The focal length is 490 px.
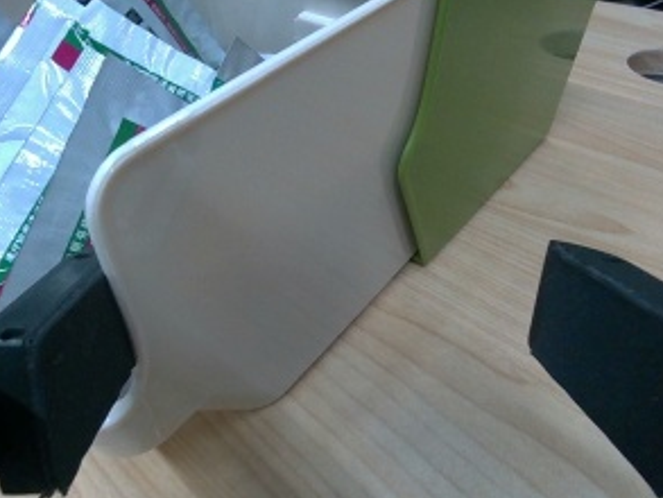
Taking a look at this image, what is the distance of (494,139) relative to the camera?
0.193 metres

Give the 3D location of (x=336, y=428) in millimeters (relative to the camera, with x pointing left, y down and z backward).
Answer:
(-1, 57, -156)

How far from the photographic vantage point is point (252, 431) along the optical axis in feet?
0.509

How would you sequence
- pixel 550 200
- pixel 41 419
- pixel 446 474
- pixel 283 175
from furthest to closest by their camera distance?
pixel 550 200 > pixel 446 474 > pixel 283 175 > pixel 41 419

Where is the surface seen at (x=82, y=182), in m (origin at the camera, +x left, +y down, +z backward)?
(0.071, -0.019, -0.135)

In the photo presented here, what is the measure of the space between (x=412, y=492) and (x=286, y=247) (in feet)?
0.285

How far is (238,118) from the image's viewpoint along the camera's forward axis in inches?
2.95

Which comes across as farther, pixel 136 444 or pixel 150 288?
pixel 136 444

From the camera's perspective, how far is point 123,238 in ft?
0.230

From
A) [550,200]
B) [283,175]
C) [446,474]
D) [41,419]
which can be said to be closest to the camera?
[41,419]

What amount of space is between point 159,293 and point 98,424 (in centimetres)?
2.2

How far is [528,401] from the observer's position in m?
0.164

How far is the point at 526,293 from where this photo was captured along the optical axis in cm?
19.5

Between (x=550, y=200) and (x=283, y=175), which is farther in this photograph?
(x=550, y=200)

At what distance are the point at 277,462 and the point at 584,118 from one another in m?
0.243

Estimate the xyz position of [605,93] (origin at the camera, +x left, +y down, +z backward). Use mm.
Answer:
(-157, -90, -297)

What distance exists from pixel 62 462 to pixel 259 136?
0.056 m

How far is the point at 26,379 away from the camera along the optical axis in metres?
0.058

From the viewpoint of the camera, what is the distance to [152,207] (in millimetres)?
71

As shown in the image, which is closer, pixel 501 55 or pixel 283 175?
pixel 283 175

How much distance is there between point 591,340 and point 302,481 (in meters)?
0.096

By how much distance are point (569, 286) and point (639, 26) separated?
0.360m

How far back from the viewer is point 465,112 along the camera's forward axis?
0.155 m
